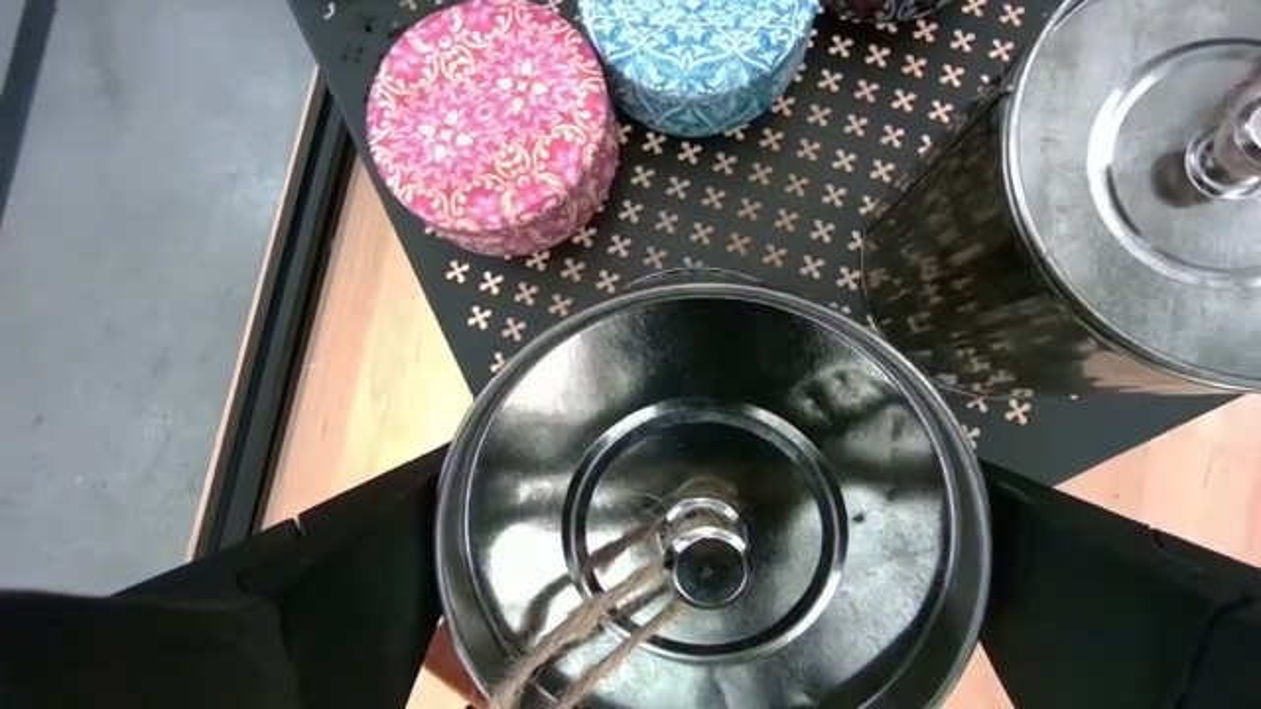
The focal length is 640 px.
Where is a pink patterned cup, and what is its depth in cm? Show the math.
Position in the image: (493, 121)
Edge pixels: (375, 164), (607, 94)
Span in pixels = √((607 − 375)² + (164 − 94)²) = 242 px
Physical span ≈ 6.0 cm
Distance from the camera = focal length × physical span ÷ span in pixels = 640 × 6.0 ÷ 242 = 15.9 cm
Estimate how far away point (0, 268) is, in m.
1.263
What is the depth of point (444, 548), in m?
0.089
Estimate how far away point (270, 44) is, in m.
1.258
